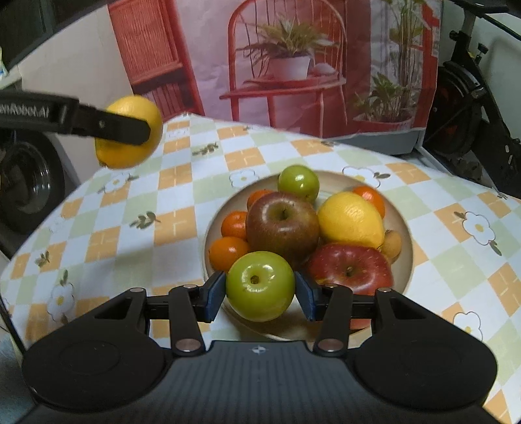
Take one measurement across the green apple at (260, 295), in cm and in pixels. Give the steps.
True span ≈ 3.9 cm
Edge pixels: (260, 251), (260, 322)
Span in pixels = 322 - 251 = 71 px
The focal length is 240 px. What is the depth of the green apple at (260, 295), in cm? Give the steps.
Distance = focal length × true span / span in pixels = 240 × 3.9 / 71 = 13.2 cm
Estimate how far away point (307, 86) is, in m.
0.766
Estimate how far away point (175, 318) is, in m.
0.069
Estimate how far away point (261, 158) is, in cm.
36.5
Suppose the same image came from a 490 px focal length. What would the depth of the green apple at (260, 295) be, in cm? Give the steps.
Distance = focal length × true span / span in pixels = 490 × 3.9 / 71 = 26.9 cm
